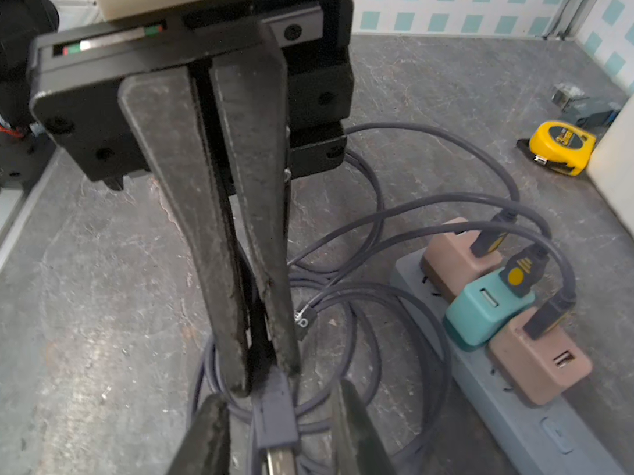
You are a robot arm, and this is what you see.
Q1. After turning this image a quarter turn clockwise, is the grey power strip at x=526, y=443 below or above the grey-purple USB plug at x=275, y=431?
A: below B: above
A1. A

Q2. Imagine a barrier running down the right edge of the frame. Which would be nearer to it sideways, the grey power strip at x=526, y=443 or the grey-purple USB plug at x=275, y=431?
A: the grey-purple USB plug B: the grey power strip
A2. B

